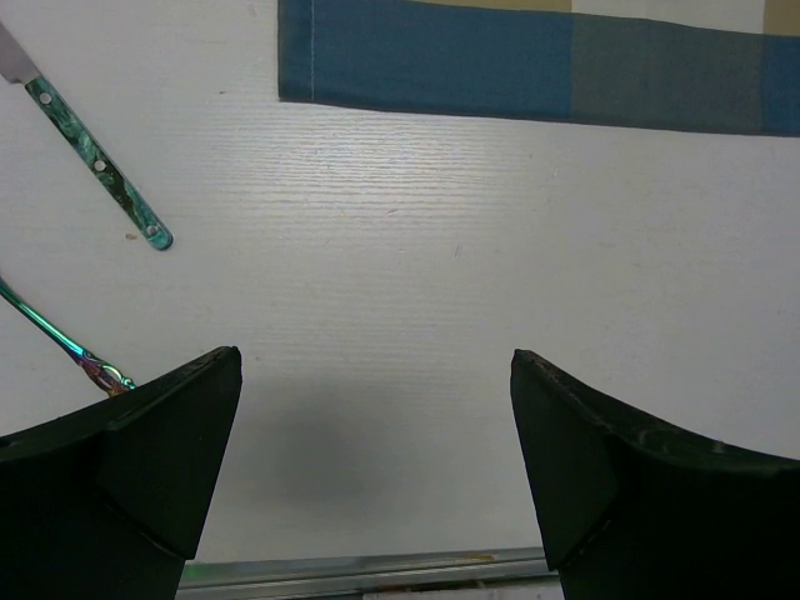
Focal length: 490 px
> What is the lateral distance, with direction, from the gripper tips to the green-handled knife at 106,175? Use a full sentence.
With respect to the gripper tips, the lateral displacement of the green-handled knife at 106,175 is 16.1 centimeters left.
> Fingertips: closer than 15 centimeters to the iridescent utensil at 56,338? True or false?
False.
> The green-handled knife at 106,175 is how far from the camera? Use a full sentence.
From the viewpoint of this photo, the green-handled knife at 106,175 is 28.3 centimeters away.
